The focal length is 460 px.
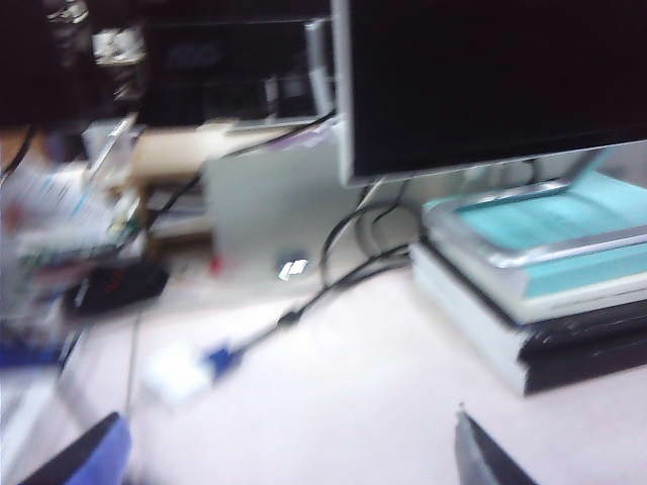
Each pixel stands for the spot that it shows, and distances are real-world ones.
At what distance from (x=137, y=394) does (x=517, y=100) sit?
403 millimetres

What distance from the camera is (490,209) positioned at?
1.615ft

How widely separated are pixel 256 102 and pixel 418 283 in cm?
38.7

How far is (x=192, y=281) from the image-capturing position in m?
0.56

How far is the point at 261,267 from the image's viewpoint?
0.56m

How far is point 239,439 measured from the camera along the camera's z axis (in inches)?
13.99

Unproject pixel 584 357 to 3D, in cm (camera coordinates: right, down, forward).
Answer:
(21.5, 9.7, 39.2)

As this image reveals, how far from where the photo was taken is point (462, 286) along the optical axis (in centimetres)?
45.5

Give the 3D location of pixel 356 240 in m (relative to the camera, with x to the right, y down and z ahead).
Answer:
(0.030, -0.003, 0.568)

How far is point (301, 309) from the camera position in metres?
0.49

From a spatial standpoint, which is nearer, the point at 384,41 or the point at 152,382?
the point at 384,41

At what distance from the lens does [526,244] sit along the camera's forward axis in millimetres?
423

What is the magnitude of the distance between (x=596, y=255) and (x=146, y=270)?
45.2 centimetres

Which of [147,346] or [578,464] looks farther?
[147,346]

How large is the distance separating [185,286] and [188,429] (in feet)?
0.70

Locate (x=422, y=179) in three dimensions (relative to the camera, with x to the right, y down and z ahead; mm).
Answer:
(105, -76, 538)

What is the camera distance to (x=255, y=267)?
0.56 meters

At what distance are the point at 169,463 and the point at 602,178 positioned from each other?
0.56 meters

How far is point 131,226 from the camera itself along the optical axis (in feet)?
1.82

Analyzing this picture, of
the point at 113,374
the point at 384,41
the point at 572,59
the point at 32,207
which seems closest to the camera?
the point at 384,41

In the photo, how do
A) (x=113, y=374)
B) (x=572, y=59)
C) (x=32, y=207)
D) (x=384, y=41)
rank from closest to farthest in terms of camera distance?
(x=384, y=41), (x=572, y=59), (x=113, y=374), (x=32, y=207)

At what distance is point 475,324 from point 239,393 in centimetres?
22.7

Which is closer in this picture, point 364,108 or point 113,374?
point 364,108
